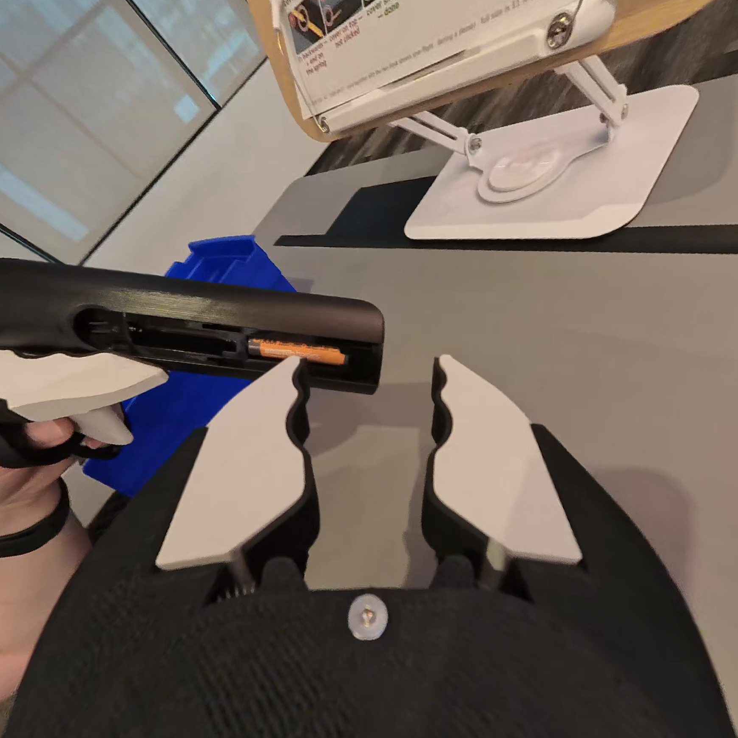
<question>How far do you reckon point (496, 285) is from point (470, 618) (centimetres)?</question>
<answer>About 27.7 cm, straight-line.</answer>
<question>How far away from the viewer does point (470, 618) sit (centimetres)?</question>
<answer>Around 4.9 cm.</answer>
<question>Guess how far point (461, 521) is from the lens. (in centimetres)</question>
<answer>Depth: 6.7 cm.</answer>
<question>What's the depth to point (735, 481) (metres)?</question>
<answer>Around 0.151 m.</answer>
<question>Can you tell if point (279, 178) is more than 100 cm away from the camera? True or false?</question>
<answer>True</answer>
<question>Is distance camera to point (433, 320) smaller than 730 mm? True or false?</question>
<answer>True</answer>
